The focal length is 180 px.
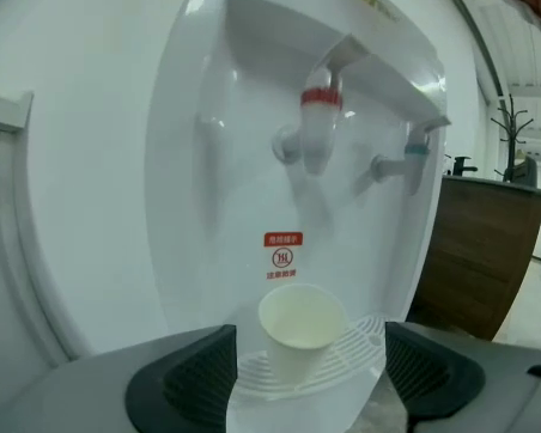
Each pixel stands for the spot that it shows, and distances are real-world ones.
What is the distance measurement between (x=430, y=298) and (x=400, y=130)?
740 millimetres

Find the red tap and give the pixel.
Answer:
[316, 119]

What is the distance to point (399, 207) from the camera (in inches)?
7.59

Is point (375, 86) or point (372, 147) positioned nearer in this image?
point (375, 86)

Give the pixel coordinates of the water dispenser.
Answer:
(290,83)

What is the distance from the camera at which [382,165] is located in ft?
0.54

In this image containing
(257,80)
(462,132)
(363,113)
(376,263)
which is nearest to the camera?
(257,80)

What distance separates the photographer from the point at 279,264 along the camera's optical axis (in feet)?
0.52

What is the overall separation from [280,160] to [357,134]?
0.08m

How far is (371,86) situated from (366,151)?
0.209ft

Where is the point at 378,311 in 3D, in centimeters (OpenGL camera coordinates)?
(16.1, -14.4, -21.6)

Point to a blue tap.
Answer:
(409, 154)

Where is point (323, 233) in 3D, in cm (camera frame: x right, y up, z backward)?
(5.1, -1.6, -16.9)

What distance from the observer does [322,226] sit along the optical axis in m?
0.17

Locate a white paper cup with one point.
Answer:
(299,328)

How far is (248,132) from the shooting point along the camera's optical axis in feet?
0.43

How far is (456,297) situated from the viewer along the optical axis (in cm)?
40.1

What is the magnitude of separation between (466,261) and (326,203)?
678mm

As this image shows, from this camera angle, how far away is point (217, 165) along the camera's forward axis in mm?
131

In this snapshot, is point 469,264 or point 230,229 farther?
point 469,264

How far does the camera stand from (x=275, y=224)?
15.3 cm
